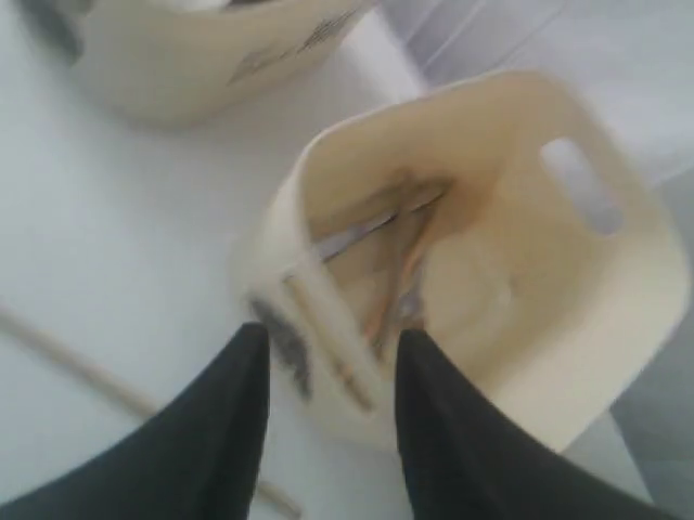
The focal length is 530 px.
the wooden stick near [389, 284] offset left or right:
Right by 3.5 cm
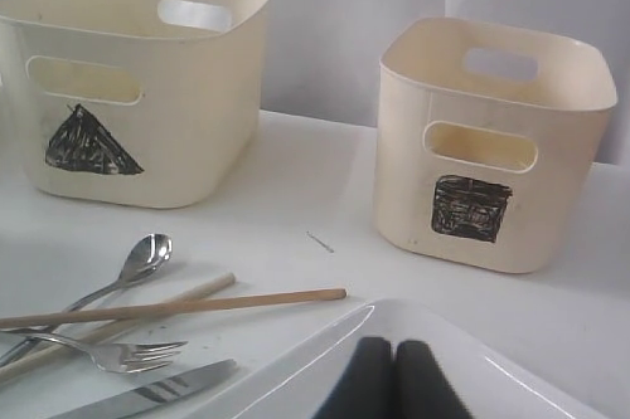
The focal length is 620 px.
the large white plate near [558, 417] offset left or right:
Right by 9.6 cm
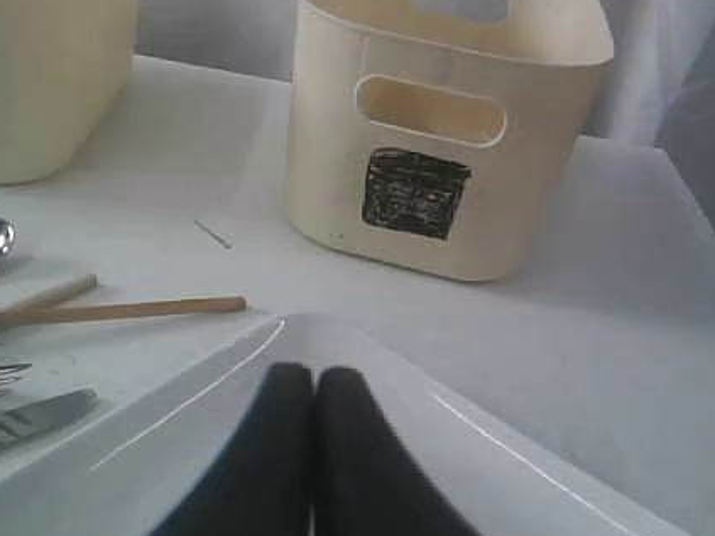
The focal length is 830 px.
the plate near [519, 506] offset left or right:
Right by 8.6 cm
